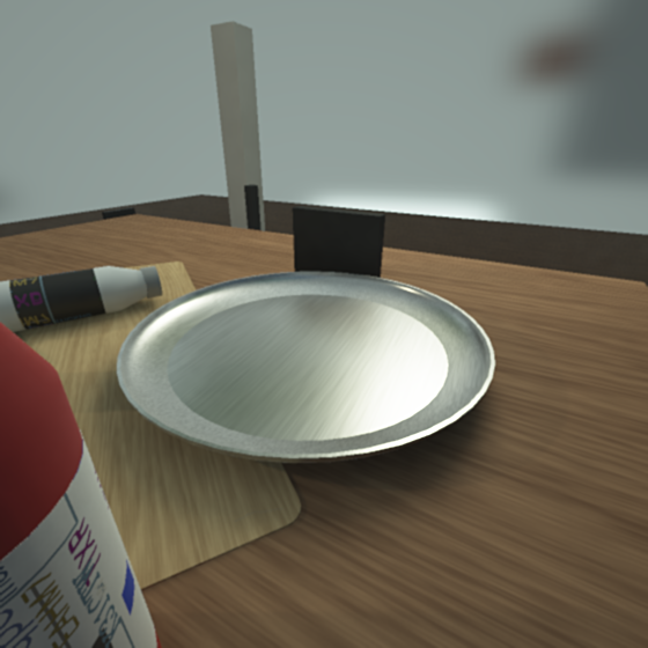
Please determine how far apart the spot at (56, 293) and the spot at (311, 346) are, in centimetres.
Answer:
21.9
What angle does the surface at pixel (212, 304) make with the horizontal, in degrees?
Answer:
22
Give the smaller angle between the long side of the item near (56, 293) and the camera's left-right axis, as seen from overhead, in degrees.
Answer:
34
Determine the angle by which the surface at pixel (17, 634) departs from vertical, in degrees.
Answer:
0
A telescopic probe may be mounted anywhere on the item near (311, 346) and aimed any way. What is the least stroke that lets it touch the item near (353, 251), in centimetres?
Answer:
2.1
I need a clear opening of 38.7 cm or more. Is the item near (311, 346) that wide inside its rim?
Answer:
No
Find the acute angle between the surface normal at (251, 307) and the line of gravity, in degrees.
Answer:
1
